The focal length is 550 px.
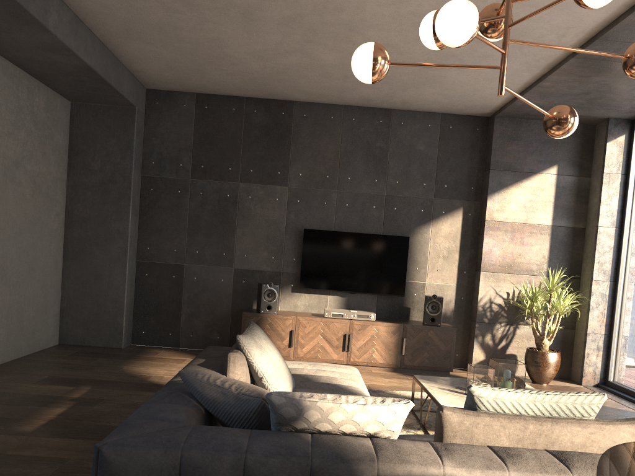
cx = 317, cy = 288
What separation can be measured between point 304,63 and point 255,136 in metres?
1.47

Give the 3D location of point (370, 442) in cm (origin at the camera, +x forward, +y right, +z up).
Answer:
(190, 18, -54)

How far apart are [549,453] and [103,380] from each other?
3962 mm

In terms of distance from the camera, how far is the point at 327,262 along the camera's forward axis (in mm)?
6527

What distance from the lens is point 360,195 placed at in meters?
6.57

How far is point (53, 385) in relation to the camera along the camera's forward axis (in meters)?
4.51

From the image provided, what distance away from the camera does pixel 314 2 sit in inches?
156

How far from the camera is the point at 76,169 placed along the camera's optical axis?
6.20 m

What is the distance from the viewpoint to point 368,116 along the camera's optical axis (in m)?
6.52

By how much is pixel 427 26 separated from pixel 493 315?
4349 mm

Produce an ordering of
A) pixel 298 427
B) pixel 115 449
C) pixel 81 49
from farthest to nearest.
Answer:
pixel 81 49 → pixel 298 427 → pixel 115 449

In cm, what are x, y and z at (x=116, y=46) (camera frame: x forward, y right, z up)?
(517, -190, 228)

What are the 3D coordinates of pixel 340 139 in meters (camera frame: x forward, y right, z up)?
(6.53, 0.27, 1.77)

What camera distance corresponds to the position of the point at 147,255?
6.57 meters

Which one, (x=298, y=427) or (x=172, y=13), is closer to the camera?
(x=298, y=427)

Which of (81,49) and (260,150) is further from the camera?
(260,150)

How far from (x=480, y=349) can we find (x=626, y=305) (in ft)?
5.31

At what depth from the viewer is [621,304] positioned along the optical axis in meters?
6.07

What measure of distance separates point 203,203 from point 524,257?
3.85 meters

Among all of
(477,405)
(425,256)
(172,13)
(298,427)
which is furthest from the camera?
(425,256)

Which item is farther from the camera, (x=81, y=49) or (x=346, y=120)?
(x=346, y=120)

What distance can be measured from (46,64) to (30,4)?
3.93ft

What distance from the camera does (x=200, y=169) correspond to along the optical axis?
6.52 meters
